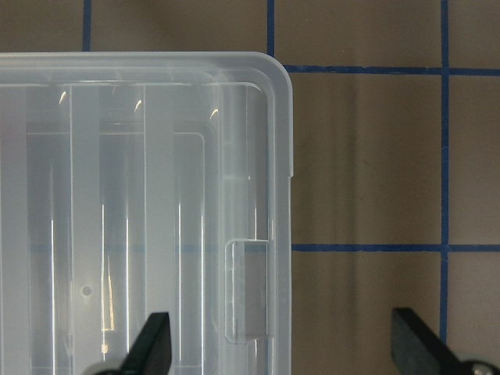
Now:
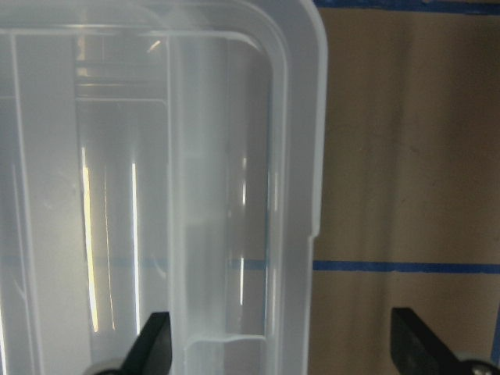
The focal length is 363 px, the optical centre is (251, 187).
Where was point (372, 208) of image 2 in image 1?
[340, 204]
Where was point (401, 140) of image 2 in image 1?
[356, 156]
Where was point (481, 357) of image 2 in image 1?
[433, 319]
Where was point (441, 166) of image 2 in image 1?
[385, 173]
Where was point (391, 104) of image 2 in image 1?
[347, 132]
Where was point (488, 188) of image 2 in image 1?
[420, 188]
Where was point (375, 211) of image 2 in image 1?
[342, 206]
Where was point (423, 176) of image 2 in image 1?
[373, 181]
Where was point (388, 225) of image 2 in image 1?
[352, 216]
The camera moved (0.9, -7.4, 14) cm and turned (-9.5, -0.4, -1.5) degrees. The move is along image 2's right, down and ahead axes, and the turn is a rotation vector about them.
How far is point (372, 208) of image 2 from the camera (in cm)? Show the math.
Same point in image 1: (340, 204)
Lens distortion: small
With the camera's turn undone = (340, 204) rotated by (9.5, 0.4, 1.5) degrees = (344, 146)
Shift in y = 146 - 208 = -62 px
Pixels from centre = 146 - 187 = -41 px
Depth = (focal length * move down - pixels from centre * move ahead) / shift = (363 * (-7.4) - (-41) * 14) / (-62) = (-2686.2 - (-574)) / (-62) = -2112.2 / (-62) = 34.1 cm
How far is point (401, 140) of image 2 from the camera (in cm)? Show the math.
Same point in image 1: (356, 156)
Lens distortion: small
With the camera's turn undone = (356, 156) rotated by (9.5, 0.4, 1.5) degrees = (363, 97)
Shift in y = 97 - 140 = -43 px
Pixels from centre = 97 - 187 = -90 px
Depth = (focal length * move down - pixels from centre * move ahead) / shift = (363 * (-7.4) - (-90) * 14) / (-43) = (-2686.2 - (-1260)) / (-43) = -1426.2 / (-43) = 33.2 cm
